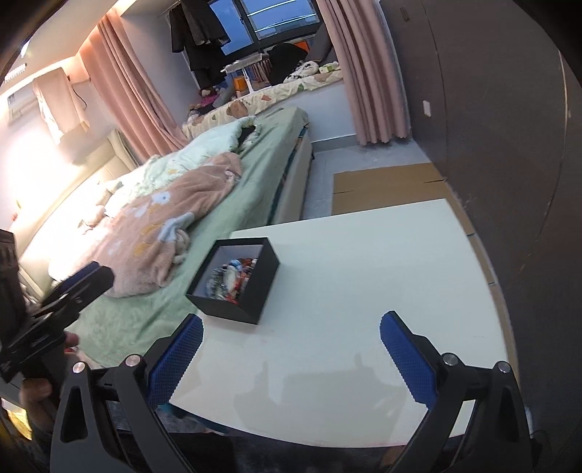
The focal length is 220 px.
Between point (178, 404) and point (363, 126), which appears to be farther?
point (363, 126)

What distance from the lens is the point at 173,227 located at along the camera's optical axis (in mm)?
498

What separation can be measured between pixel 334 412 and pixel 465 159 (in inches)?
42.03

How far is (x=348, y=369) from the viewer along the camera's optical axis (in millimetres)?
220

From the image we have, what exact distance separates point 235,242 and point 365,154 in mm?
1490

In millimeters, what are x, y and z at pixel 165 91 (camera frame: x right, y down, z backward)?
(-1267, -1588, -1566)

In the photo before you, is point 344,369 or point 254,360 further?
point 254,360

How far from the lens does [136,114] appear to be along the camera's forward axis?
4.982 ft

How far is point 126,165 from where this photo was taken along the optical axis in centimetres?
192.4

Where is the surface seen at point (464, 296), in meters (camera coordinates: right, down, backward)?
(0.218, 0.060, -0.215)

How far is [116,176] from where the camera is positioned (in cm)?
179.6

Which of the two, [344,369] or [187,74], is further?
[187,74]

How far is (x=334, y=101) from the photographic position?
4.708 feet

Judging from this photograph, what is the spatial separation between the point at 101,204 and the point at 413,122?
2.38 meters

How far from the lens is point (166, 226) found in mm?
492

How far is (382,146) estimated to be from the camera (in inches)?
60.53

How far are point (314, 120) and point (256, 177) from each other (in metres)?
1.23
